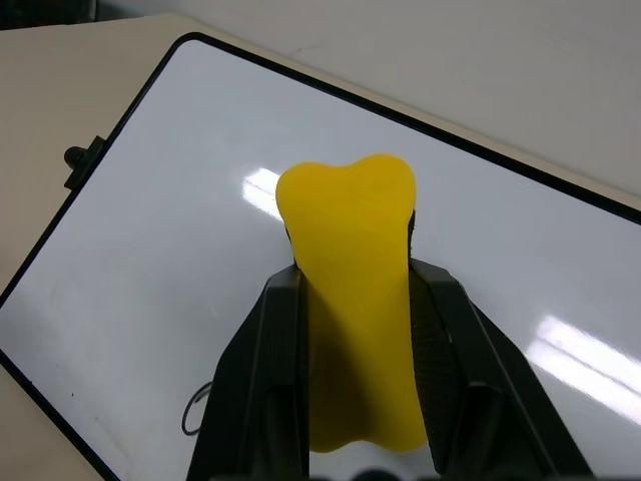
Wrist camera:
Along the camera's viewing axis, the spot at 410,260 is 9.9 cm out.
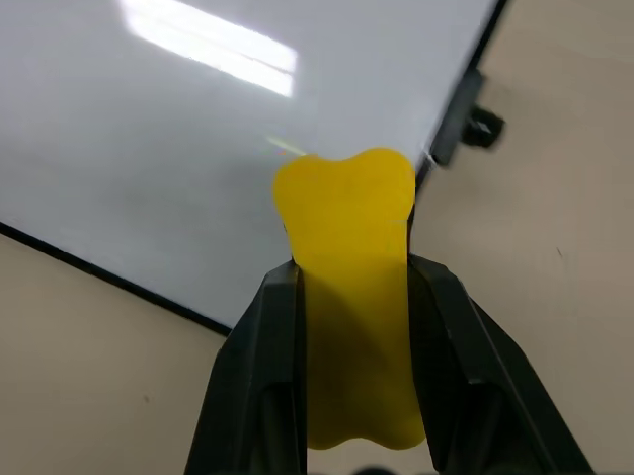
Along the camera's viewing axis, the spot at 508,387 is 6.1 cm out.
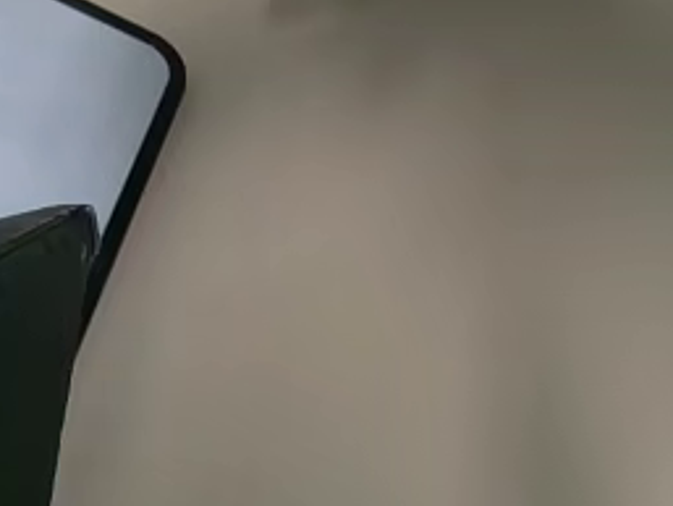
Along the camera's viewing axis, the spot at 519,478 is 20.4 cm out.
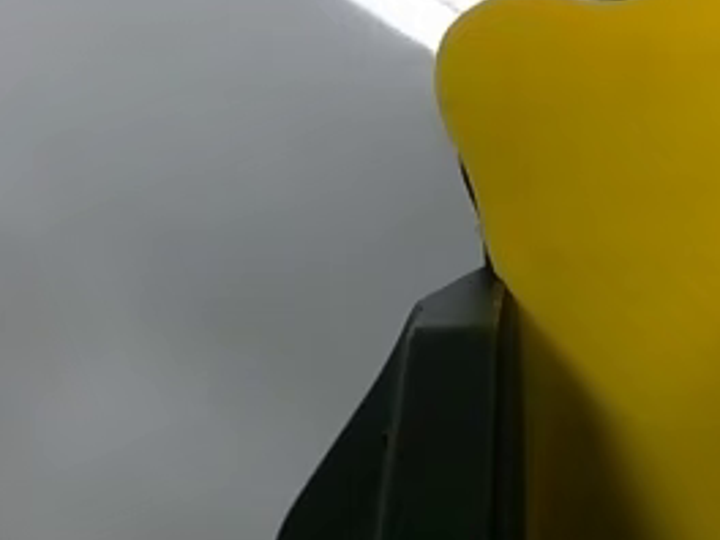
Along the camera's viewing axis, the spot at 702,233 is 9.0 cm out.
